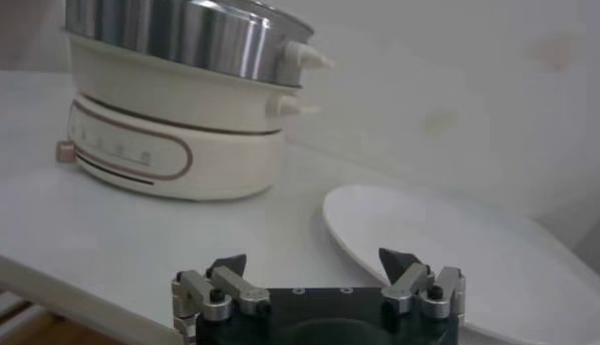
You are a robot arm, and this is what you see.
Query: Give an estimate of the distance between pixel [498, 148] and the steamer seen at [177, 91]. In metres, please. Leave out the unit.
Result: 0.642
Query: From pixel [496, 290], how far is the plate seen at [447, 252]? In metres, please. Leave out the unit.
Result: 0.075
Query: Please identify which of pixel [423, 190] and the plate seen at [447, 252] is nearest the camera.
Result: plate seen at [447, 252]
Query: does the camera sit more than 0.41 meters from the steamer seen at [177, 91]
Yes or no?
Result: No
